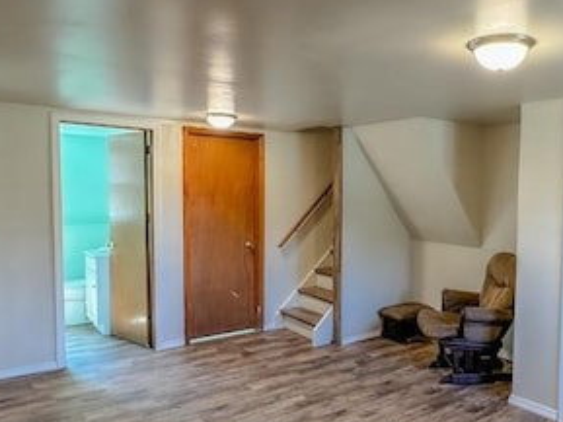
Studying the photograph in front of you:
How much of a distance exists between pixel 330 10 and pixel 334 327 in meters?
3.97

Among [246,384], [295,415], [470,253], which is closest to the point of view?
[295,415]

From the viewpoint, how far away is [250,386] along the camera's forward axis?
437 centimetres

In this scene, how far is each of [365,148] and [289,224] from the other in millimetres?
1256

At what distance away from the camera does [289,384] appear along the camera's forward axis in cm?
438

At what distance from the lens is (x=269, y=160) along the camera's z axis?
5834 millimetres

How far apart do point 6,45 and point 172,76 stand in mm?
797

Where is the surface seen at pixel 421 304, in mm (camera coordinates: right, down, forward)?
(1563, 1031, 5789)

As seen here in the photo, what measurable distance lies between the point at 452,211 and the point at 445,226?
350mm

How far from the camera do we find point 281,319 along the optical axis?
605cm

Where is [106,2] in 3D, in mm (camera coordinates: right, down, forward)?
(-583, -724, 2080)

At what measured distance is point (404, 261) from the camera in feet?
19.4

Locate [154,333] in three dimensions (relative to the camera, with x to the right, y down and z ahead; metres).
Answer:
(-1.13, 1.17, 5.44)

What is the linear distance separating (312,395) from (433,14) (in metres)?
3.05

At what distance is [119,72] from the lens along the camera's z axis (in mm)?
3287

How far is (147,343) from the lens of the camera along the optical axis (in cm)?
553

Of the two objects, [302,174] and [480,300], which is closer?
[480,300]

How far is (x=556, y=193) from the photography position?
11.2 ft

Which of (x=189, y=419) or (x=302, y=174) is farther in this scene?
(x=302, y=174)

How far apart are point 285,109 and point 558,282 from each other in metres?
2.45

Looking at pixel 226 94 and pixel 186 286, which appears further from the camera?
pixel 186 286

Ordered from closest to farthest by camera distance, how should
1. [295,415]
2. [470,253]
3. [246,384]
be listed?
[295,415]
[246,384]
[470,253]

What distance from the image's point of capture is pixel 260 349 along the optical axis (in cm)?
535
